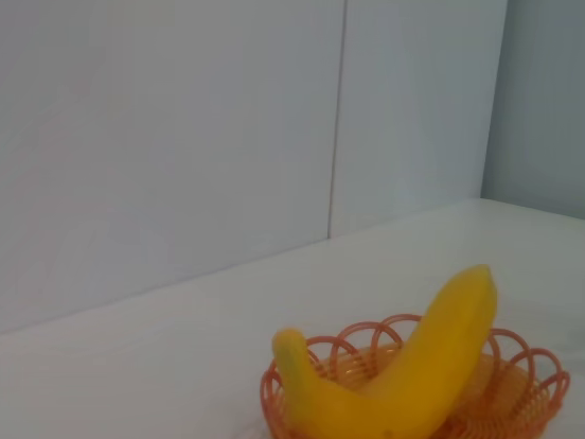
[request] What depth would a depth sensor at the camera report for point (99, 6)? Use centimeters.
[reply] Approximately 45.7 cm
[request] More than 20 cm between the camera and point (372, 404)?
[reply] Yes
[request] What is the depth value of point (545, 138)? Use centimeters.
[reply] Approximately 92.5 cm
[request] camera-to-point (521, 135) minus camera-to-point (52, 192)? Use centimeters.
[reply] Approximately 48.3 cm
